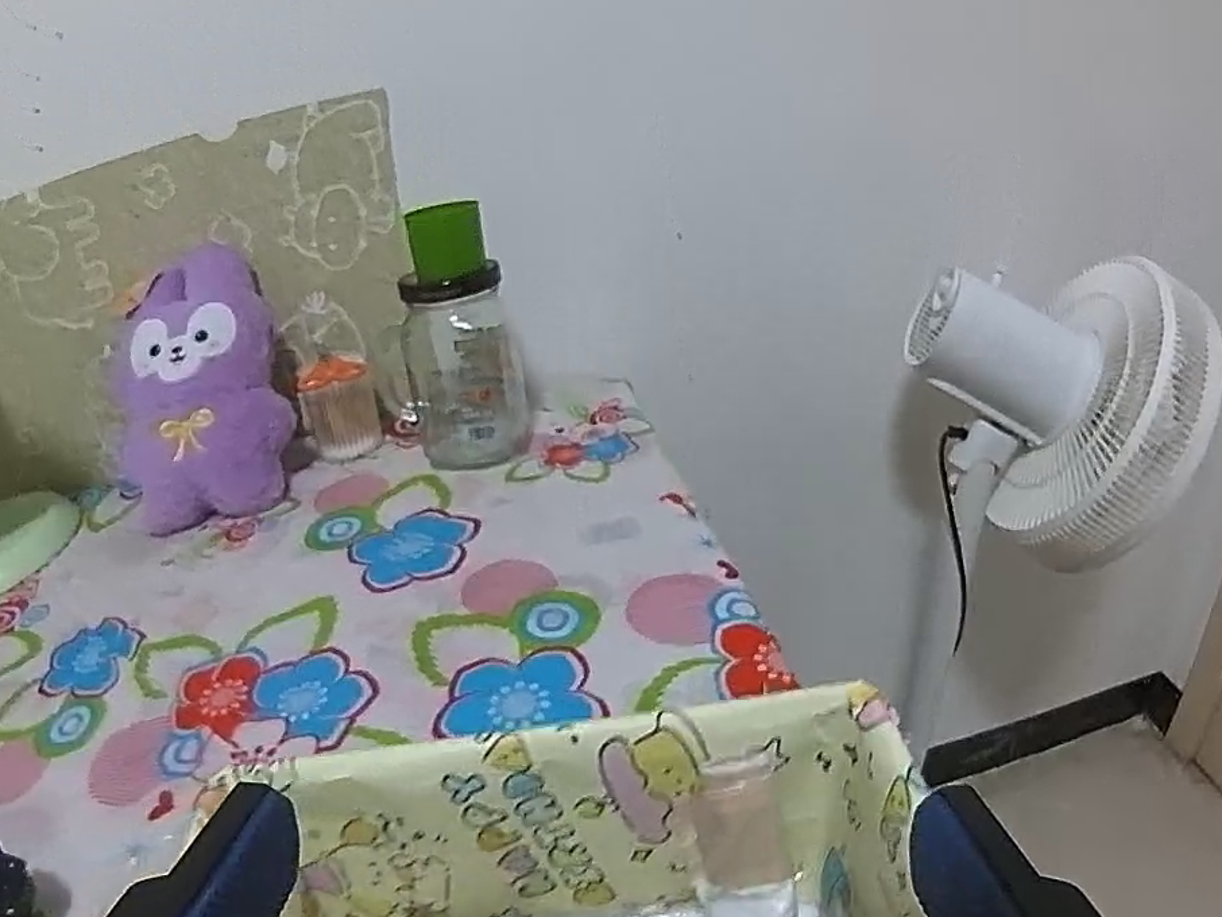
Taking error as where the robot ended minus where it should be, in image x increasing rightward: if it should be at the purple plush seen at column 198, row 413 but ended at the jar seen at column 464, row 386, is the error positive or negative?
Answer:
positive
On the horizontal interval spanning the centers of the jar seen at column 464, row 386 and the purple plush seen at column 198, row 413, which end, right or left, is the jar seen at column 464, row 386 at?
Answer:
right
